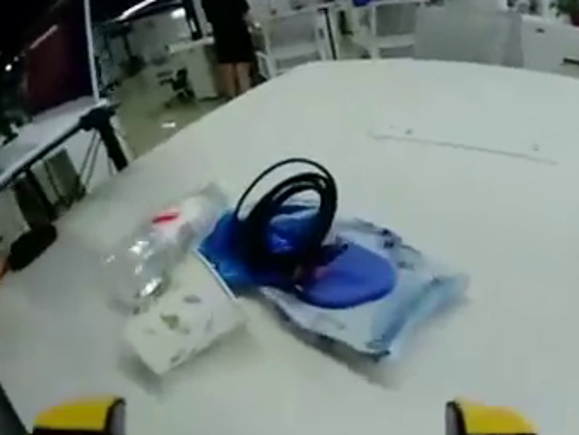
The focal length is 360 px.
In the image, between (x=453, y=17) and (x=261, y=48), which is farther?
(x=261, y=48)

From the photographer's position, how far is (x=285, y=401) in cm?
21.9

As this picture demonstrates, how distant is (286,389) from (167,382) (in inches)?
3.81

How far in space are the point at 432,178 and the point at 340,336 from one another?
0.846 feet

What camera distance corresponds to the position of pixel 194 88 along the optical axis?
14.279ft

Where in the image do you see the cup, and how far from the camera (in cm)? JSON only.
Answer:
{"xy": [180, 324], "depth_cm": 23.1}

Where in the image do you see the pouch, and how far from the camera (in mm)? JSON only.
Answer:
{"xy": [360, 290], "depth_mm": 273}

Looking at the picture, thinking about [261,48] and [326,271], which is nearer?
[326,271]

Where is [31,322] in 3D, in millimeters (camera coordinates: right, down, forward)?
(-308, 120, 334)

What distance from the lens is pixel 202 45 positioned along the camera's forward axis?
388.0 centimetres

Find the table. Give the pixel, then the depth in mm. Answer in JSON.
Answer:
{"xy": [574, 259], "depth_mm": 256}

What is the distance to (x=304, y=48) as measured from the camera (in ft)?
8.846

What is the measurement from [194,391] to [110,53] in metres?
6.207

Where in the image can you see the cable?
(283, 208)

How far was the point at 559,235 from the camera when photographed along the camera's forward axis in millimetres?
285

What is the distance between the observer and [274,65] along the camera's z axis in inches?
110.43

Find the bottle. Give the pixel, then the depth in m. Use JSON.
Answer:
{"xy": [146, 259], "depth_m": 0.330}

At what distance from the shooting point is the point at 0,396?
0.253 meters

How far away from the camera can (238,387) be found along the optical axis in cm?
23.4

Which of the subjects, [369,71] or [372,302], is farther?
[369,71]

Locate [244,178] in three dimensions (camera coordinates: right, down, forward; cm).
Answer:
(-6.4, -5.5, 50.4)

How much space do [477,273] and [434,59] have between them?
3.971 feet
